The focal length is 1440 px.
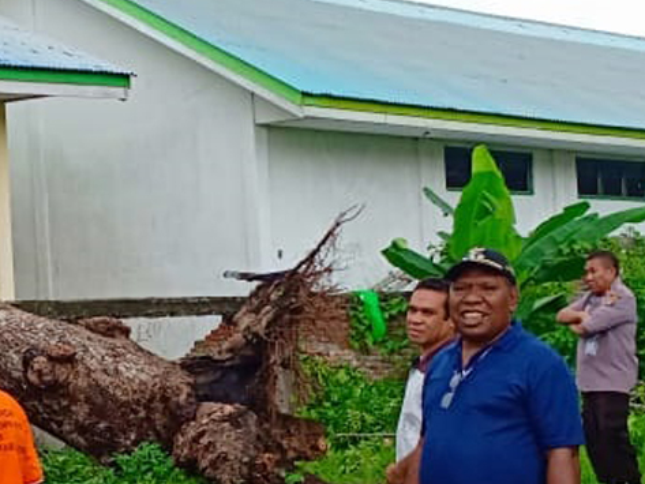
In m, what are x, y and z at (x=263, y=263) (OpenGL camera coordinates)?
(-0.71, -0.26, -17.35)

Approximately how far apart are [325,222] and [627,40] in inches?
569

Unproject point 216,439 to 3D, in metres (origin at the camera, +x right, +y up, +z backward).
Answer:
(-0.69, -1.29, -9.34)

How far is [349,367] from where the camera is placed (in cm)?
1590

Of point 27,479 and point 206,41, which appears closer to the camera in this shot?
point 27,479

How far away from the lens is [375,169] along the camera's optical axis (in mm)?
18817

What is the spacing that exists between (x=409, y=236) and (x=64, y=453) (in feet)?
28.9

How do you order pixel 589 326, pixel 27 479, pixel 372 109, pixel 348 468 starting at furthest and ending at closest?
pixel 372 109
pixel 348 468
pixel 589 326
pixel 27 479

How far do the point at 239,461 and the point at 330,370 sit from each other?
21.4 feet

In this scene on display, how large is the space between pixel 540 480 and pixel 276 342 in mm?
5506

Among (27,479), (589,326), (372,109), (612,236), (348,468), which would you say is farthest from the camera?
(612,236)

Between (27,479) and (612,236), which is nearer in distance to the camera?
(27,479)

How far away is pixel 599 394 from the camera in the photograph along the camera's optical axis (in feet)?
32.7

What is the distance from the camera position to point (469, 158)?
20.2m

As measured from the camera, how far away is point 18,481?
497 centimetres

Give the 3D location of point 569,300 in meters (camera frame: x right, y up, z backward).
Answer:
(2.48, -0.60, -14.65)

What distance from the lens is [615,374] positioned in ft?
32.5

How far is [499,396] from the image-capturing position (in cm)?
465

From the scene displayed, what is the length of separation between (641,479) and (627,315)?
1.50 m

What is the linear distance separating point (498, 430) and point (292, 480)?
617 centimetres

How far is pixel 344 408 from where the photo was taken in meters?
15.3

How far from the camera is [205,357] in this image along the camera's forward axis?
1029 cm
